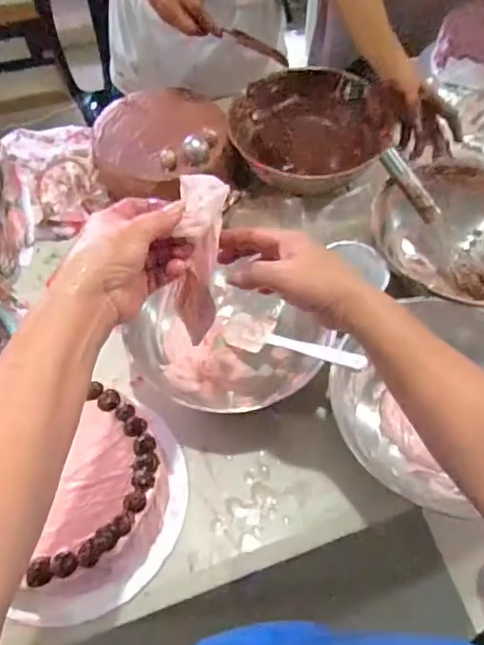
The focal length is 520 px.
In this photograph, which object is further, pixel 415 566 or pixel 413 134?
pixel 413 134

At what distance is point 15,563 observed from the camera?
10.71 inches

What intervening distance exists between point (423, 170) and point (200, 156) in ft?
1.048

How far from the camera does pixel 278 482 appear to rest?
576 mm

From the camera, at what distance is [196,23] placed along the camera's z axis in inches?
27.03

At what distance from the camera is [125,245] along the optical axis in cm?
35.0

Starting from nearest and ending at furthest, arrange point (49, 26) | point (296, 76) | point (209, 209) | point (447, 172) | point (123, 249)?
point (123, 249) → point (209, 209) → point (447, 172) → point (296, 76) → point (49, 26)

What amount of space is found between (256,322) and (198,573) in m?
0.291

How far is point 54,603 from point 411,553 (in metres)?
0.355

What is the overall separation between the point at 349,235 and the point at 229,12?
0.394 metres

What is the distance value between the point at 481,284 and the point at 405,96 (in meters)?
0.273

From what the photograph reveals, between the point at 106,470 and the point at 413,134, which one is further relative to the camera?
the point at 413,134

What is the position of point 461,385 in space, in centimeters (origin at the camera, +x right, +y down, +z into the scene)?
(14.3, 4.1, 33.7)

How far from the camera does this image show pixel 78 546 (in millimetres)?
467

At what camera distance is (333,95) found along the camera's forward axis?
81.8 centimetres

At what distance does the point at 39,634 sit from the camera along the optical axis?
496mm

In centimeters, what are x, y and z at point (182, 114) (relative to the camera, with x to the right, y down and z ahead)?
(-8.9, -30.9, 76.8)

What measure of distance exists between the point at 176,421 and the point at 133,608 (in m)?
0.200

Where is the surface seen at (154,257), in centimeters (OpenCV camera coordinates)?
(-6.9, -5.1, 40.8)

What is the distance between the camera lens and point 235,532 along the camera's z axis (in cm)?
54.9

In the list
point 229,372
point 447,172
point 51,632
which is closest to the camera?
point 51,632

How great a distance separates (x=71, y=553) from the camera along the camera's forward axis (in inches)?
18.14

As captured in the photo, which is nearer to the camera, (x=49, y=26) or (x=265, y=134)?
(x=265, y=134)
